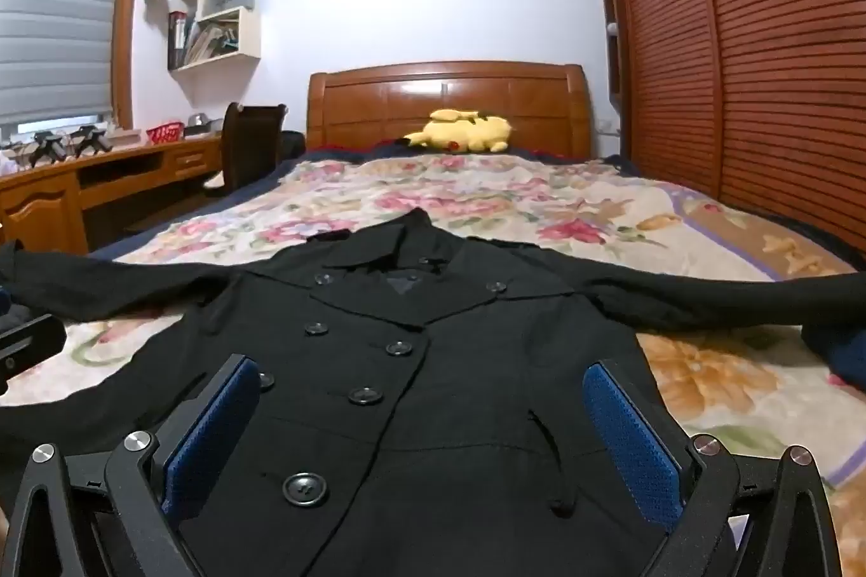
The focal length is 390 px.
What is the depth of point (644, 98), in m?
1.292
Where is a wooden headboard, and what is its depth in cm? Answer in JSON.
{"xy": [359, 107], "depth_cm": 186.7}
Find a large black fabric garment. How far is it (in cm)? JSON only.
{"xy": [476, 515], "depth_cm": 15.2}
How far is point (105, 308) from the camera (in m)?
0.381
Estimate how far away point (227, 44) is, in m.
1.744
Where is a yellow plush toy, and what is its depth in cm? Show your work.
Location: (455, 130)
Opposite edges: (424, 127), (509, 135)
Size in pixels = √((509 - 424)² + (135 - 127)²) = 85 px
Actual size ≈ 37.3 cm
Depth = focal length × actual size / size in pixels = 390 × 37.3 / 85 = 171.1 cm
